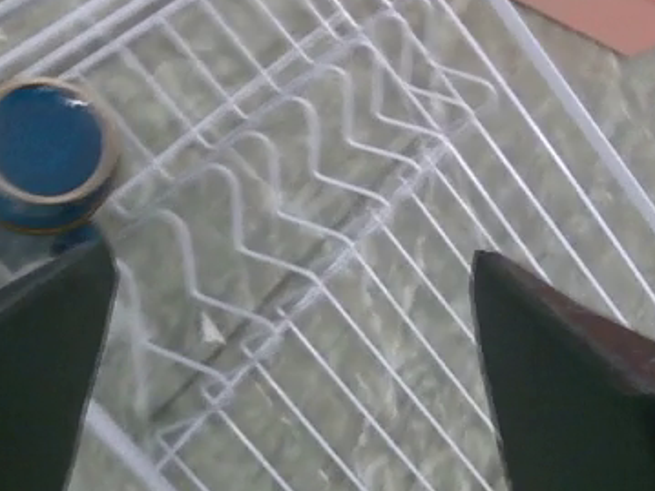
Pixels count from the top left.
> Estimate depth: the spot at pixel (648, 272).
Approximately 0.601 metres
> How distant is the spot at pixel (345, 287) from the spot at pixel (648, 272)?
Approximately 0.301 metres
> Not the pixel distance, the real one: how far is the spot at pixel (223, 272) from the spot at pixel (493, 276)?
Approximately 0.280 metres
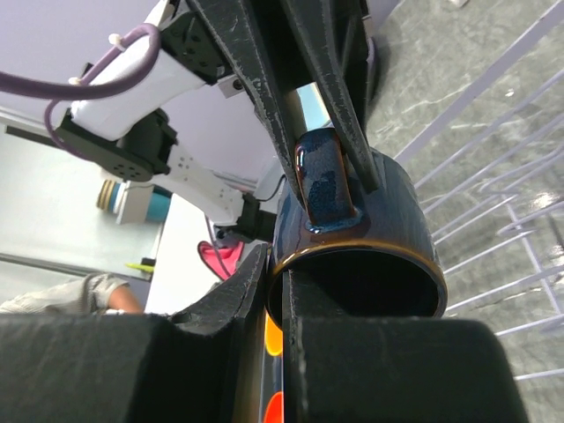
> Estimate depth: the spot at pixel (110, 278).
Approximately 1.022 metres
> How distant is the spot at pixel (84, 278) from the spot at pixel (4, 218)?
Approximately 1.932 metres
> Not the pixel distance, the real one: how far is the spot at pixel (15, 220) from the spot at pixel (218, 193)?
Approximately 2.542 metres
